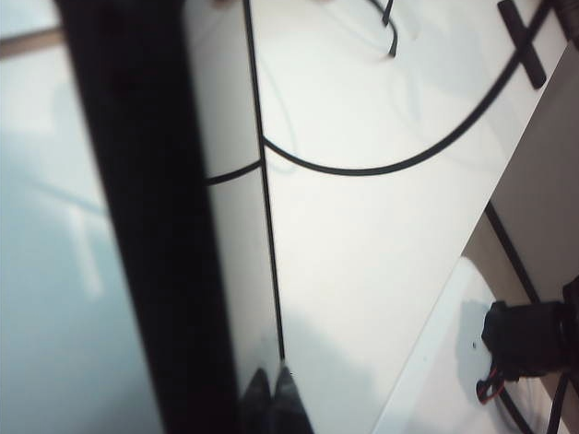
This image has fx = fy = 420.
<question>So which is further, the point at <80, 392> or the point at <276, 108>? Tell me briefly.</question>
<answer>It's the point at <276, 108>.</answer>
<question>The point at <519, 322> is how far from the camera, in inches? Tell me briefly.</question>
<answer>About 13.7 in from the camera.</answer>
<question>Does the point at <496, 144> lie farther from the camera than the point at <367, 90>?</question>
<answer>yes</answer>
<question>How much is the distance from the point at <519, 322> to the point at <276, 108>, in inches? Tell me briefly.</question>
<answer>Roughly 10.6 in.</answer>
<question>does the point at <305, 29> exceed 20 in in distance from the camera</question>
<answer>no</answer>
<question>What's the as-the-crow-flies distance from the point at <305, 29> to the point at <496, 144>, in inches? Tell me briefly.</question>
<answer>I get 13.3 in.</answer>
